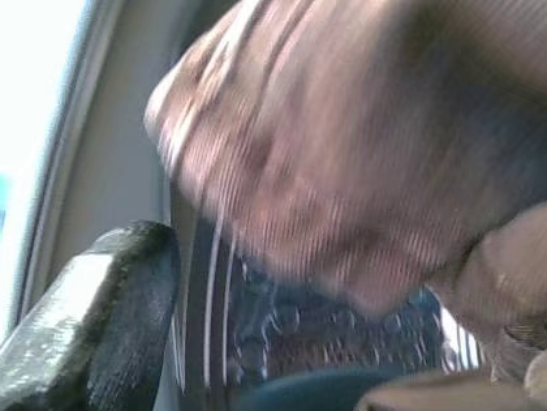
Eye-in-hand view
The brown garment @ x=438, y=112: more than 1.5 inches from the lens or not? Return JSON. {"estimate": true}
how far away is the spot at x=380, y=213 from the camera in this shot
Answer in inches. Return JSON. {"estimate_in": 3.0}
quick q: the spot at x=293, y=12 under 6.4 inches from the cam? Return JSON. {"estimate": true}
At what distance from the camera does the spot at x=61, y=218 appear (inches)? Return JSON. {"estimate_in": 7.8}
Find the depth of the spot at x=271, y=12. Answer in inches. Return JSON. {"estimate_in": 3.4}
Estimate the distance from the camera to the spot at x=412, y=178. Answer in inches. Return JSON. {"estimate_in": 2.9}
